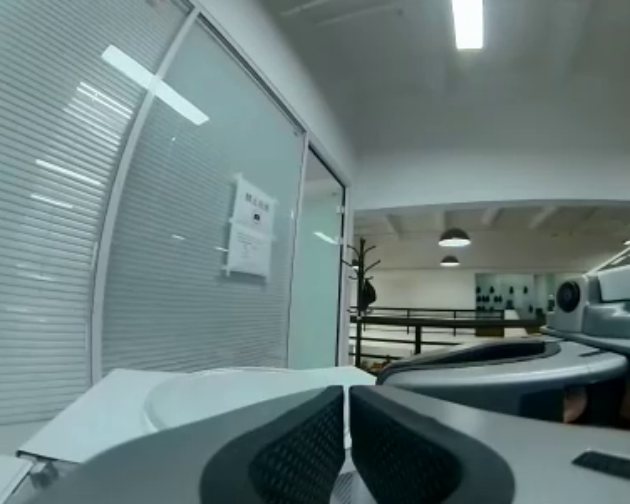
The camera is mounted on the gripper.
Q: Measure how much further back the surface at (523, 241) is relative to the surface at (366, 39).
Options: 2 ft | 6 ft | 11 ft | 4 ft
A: 6 ft
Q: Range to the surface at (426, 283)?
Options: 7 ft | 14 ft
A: 14 ft
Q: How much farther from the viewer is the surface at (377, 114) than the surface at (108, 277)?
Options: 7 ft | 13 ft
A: 7 ft
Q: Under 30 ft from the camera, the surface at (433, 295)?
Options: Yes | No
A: Yes
